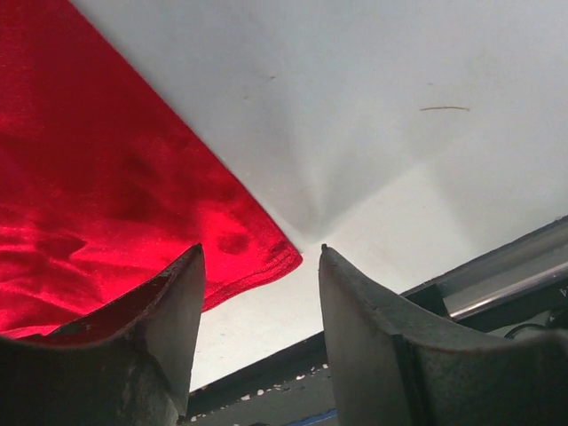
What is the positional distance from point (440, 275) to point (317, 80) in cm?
11.9

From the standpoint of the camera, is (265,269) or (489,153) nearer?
(489,153)

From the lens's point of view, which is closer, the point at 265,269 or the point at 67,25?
the point at 67,25

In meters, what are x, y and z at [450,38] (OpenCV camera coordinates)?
(0.046, -0.048, 0.108)

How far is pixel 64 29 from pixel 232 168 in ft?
0.205

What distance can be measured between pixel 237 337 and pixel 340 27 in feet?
0.532

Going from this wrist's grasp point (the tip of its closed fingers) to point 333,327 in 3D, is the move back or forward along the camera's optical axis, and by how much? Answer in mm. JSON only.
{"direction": "back", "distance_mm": 29}

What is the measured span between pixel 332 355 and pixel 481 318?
0.117 m

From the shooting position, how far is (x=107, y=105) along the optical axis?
113 millimetres

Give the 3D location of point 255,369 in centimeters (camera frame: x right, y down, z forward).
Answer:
(-1.8, 9.7, 23.6)

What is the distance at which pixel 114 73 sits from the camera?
0.107m

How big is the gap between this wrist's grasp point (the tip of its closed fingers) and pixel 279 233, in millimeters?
12

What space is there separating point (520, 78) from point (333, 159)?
60mm

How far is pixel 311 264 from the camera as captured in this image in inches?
6.65

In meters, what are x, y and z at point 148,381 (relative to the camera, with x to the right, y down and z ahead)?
(-0.027, 0.034, 0.075)

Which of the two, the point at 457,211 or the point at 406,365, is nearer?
the point at 406,365

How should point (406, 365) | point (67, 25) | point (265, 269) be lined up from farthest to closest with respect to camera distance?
1. point (265, 269)
2. point (67, 25)
3. point (406, 365)

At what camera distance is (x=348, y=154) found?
0.131 m

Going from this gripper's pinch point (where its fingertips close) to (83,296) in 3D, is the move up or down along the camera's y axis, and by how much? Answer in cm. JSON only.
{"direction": "down", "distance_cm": 2.3}

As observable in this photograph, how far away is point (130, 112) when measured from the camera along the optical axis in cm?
11.5

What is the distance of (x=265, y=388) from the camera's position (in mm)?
247

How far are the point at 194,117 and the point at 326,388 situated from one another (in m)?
0.201

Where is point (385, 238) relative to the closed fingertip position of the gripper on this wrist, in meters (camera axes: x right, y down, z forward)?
(0.051, -0.007, 0.011)

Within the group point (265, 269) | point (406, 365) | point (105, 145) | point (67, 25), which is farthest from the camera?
point (265, 269)

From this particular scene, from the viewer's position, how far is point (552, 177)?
0.143 metres

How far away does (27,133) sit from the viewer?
0.386ft

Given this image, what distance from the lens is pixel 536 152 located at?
0.135 metres
